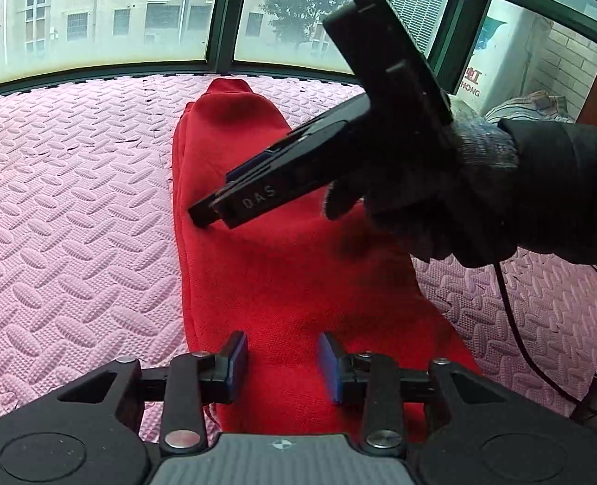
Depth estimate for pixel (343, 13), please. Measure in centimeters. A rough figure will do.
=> 13 cm
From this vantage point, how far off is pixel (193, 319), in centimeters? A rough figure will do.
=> 17 cm
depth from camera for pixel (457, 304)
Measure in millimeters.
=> 266 mm
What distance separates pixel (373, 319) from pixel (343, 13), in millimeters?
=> 157 mm
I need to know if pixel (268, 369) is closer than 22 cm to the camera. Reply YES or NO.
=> YES
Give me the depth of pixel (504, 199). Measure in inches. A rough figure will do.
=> 7 in
